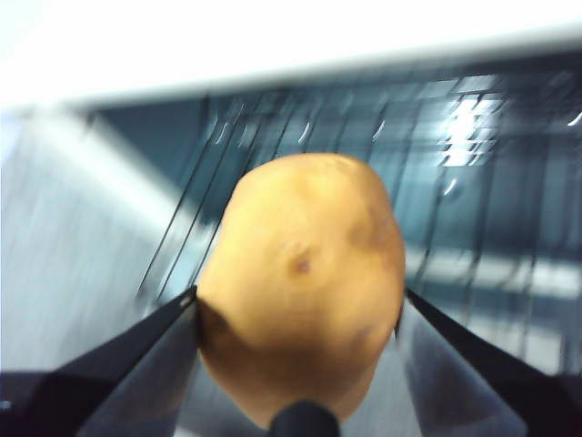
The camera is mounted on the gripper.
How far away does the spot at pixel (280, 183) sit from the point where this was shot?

From the viewpoint of this photo, the spot at pixel (280, 183) is 11.2 cm away.

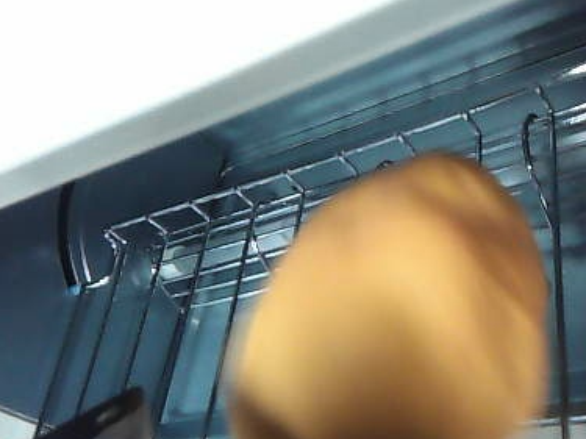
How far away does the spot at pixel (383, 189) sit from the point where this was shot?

From the viewpoint of this photo, the spot at pixel (383, 189) is 12.4 cm away.

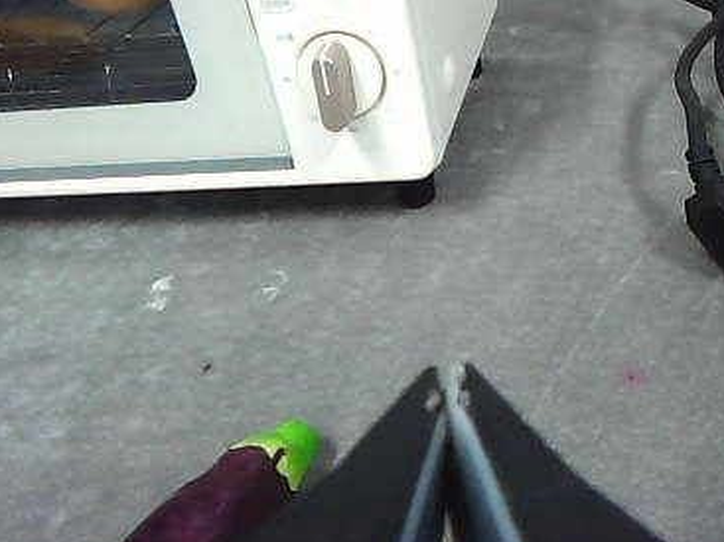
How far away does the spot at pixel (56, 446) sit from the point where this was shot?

From the viewpoint of this photo, the spot at pixel (56, 446) is 33.0 cm away.

